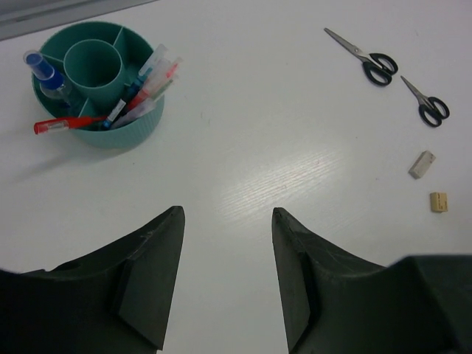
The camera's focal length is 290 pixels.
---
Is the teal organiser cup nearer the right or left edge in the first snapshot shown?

Left.

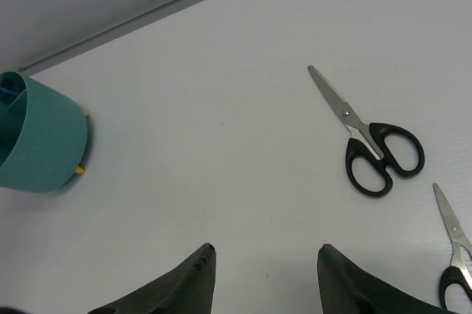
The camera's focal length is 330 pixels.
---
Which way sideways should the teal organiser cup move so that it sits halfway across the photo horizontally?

Right.

